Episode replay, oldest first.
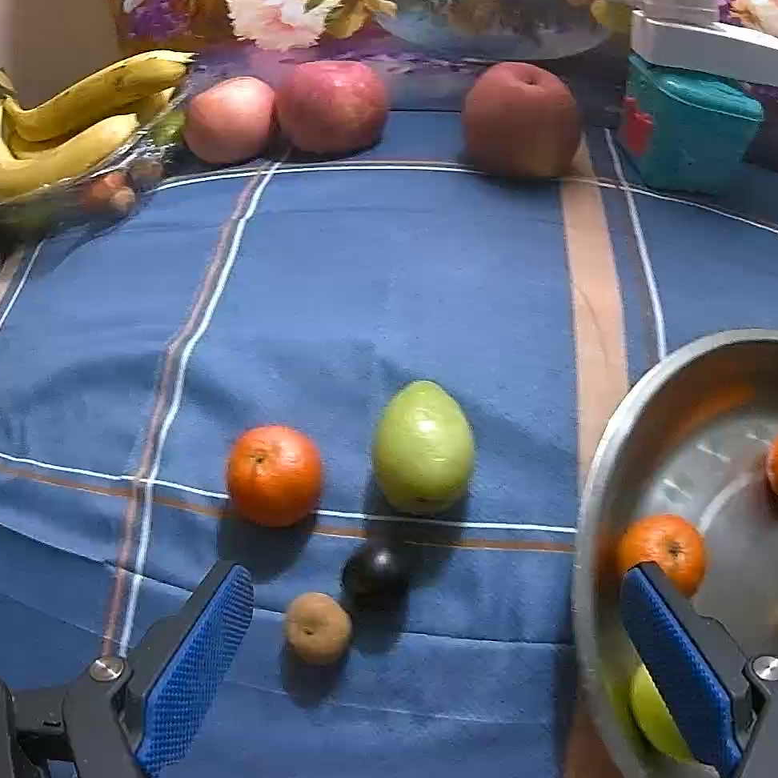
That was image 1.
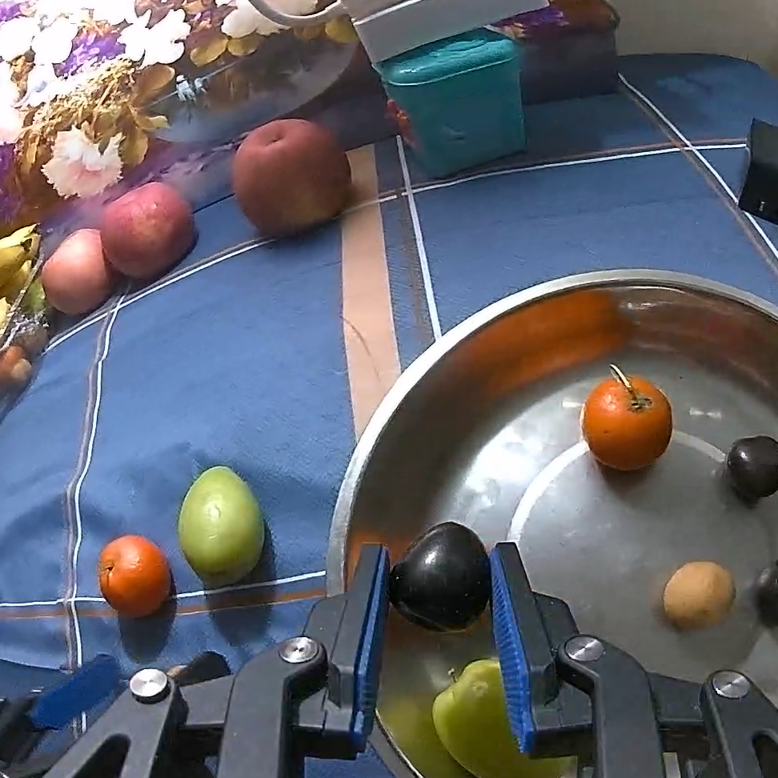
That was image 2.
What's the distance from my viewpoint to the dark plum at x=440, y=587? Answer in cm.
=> 11 cm
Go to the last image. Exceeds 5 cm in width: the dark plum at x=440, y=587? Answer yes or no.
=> No
